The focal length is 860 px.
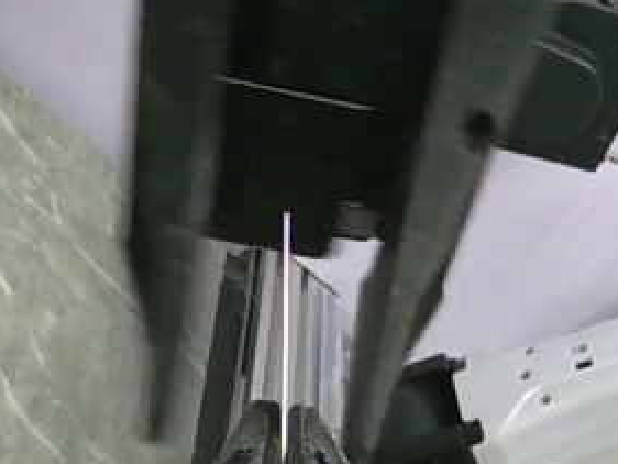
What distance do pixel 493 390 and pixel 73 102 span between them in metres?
0.38

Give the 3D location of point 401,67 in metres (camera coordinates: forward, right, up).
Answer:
(0.211, 0.022, 0.039)

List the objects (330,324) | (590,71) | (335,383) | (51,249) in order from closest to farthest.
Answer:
(590,71) → (51,249) → (335,383) → (330,324)

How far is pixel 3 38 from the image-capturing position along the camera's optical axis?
623mm

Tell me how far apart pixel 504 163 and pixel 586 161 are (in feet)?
1.33

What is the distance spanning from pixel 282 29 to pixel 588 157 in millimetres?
147

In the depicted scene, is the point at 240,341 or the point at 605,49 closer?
the point at 605,49

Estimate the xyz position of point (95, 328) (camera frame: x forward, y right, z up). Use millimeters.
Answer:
(514, -129, -59)

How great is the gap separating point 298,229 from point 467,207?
58 mm

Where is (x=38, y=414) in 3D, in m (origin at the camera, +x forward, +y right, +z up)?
(0.438, -0.141, -0.095)

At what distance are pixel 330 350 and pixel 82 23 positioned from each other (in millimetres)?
316

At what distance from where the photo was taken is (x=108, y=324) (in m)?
0.53

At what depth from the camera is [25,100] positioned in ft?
2.00

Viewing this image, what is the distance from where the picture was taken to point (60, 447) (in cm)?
43.6

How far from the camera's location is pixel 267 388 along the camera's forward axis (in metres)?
0.61

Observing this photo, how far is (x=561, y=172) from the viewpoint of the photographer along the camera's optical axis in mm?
719

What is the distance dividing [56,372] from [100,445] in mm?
47

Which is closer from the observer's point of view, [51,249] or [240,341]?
[51,249]

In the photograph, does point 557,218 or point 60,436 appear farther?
point 557,218

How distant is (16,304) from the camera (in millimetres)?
477

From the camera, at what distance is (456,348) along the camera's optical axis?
2.694ft

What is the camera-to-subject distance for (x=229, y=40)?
0.21 meters

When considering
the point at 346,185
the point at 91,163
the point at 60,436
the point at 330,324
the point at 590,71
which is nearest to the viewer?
the point at 346,185
